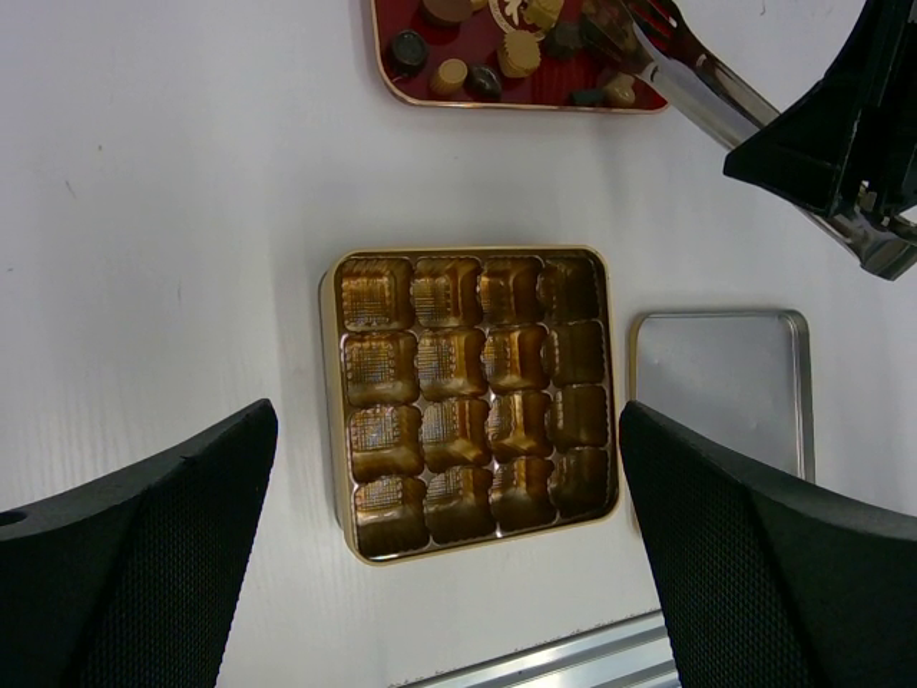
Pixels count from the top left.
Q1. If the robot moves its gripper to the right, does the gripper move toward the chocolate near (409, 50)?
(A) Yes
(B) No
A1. B

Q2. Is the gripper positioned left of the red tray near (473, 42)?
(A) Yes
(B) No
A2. A

